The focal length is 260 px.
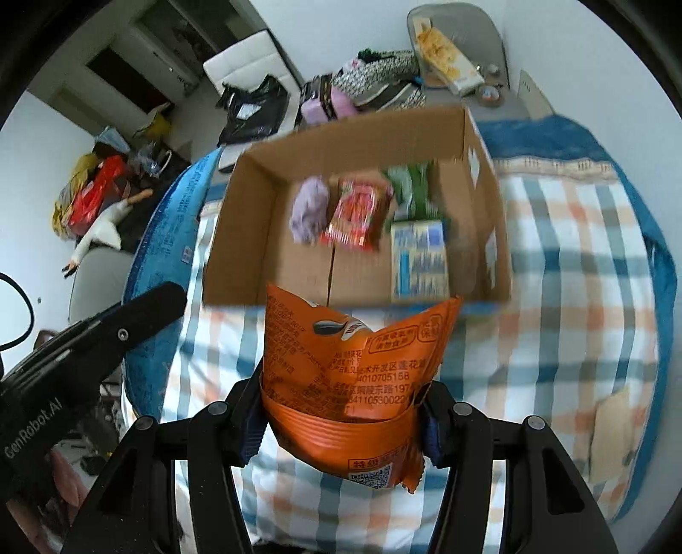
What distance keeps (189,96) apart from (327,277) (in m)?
4.548

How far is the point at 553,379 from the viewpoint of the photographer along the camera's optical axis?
0.776 feet

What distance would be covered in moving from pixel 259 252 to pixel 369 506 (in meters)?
0.420

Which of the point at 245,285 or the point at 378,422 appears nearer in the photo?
the point at 378,422

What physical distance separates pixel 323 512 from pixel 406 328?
0.375 m

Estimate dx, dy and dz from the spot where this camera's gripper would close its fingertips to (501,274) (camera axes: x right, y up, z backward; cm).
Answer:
(15.3, 4.9, -8.4)

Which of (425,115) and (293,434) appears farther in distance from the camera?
(425,115)

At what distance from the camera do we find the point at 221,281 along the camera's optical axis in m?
0.329

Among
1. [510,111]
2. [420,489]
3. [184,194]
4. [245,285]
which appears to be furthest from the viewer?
[510,111]

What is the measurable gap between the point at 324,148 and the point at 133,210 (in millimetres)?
1774

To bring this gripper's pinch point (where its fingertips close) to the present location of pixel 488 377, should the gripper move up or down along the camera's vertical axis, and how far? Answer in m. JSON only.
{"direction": "down", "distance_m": 0.073}

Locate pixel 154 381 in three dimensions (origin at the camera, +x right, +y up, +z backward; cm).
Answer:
(-9.0, -4.6, -9.9)

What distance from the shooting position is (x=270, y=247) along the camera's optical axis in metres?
0.420

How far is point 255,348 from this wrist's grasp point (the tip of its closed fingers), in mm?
287

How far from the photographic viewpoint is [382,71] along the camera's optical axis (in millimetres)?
734

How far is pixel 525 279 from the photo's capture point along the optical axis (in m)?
0.263

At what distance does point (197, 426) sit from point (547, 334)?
0.359 meters

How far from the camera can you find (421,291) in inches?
10.55

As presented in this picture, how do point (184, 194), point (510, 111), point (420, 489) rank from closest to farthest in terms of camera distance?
point (184, 194) < point (420, 489) < point (510, 111)

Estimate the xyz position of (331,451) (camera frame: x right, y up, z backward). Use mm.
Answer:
(-2, -52, -72)

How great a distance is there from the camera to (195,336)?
0.428 metres

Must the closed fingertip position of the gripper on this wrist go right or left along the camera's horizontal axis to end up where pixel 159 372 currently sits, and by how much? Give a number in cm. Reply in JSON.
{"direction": "left", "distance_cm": 8.9}

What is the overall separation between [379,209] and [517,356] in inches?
10.60

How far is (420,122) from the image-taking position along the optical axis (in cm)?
28.5

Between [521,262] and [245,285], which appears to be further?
[245,285]

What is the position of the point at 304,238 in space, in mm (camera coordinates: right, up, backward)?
(-49, 71, -374)

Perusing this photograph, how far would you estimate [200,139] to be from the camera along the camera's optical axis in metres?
2.098
